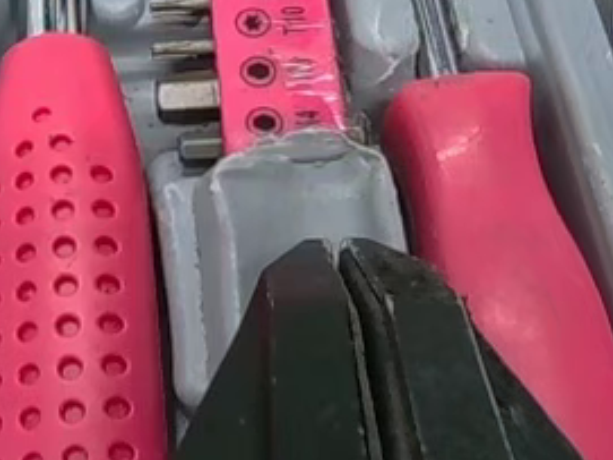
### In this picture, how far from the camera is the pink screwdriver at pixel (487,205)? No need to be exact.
Maybe 11 cm.

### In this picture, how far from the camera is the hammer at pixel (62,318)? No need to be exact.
Maybe 10 cm.

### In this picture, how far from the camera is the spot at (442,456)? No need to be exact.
Maybe 6 cm.

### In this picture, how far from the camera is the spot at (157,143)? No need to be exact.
Maybe 12 cm.

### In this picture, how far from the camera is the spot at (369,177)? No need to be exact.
Maybe 11 cm.

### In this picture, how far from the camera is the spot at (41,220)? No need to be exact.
Maybe 10 cm.

